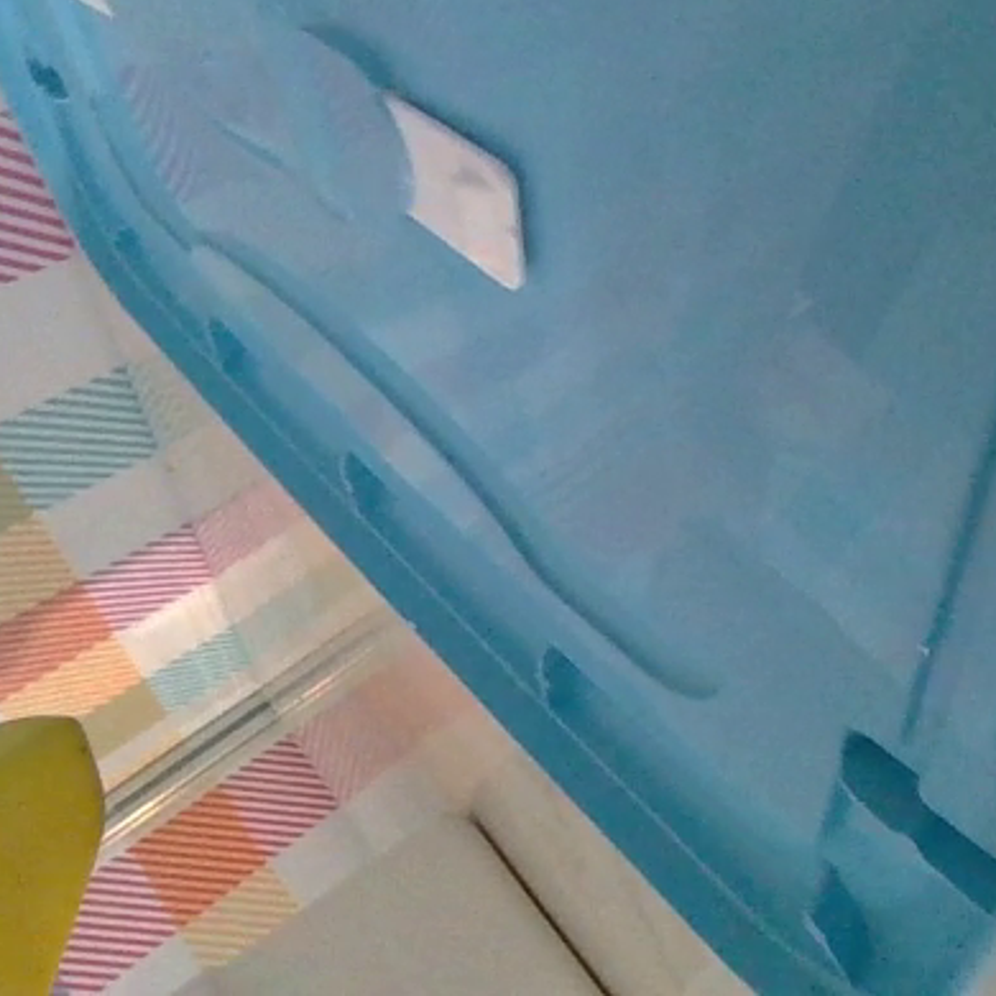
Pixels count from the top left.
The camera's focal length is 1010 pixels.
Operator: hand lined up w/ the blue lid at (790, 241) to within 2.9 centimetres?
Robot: No
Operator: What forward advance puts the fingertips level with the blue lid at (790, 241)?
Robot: 2.1 centimetres
